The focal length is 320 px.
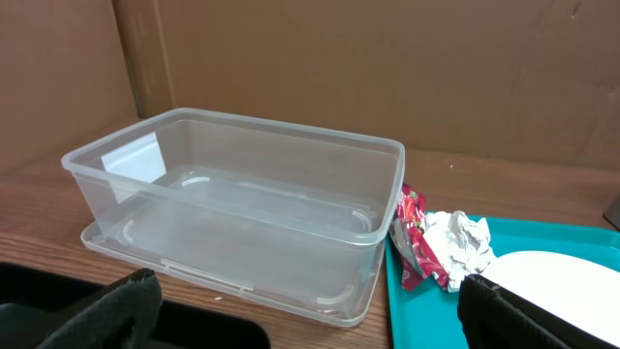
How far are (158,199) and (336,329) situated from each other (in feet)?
0.663

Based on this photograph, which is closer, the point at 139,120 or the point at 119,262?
the point at 119,262

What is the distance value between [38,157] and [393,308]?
60.6 centimetres

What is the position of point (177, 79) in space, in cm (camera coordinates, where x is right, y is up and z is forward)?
(-28.1, 20.3, 65.9)

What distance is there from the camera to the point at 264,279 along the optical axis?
31.2 centimetres

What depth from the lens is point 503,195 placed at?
0.461m

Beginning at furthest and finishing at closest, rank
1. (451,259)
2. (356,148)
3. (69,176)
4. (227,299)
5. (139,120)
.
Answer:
(139,120) > (69,176) > (356,148) > (451,259) > (227,299)

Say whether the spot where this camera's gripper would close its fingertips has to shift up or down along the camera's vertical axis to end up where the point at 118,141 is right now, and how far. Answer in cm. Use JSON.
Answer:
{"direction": "up", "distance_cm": 7.4}

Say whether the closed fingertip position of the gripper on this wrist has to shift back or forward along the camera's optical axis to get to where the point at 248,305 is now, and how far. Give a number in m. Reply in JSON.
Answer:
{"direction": "forward", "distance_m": 0.195}

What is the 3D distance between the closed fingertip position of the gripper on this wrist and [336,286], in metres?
0.216

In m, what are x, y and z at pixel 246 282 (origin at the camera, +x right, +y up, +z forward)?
(-0.065, -0.108, 0.316)

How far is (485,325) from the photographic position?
0.082 m

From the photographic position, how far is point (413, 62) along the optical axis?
21.26 inches

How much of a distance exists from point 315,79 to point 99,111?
17.39 inches

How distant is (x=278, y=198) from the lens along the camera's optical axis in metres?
0.445

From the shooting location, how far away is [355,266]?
27.6cm

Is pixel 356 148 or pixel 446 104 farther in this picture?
pixel 446 104

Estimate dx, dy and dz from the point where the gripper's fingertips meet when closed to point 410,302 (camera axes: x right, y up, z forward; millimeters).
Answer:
(94, -86, 199)

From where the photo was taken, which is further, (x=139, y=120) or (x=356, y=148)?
(x=139, y=120)

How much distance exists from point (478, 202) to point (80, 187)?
49.0 centimetres

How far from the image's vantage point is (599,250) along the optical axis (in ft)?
1.183

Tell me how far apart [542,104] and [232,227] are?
1.794 feet

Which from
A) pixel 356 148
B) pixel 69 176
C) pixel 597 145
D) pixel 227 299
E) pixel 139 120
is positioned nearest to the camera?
pixel 227 299

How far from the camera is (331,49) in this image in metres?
0.561

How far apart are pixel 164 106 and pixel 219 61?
180 mm

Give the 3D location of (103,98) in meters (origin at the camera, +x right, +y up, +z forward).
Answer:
(-0.424, 0.157, 0.634)

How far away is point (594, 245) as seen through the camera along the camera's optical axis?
36.7cm
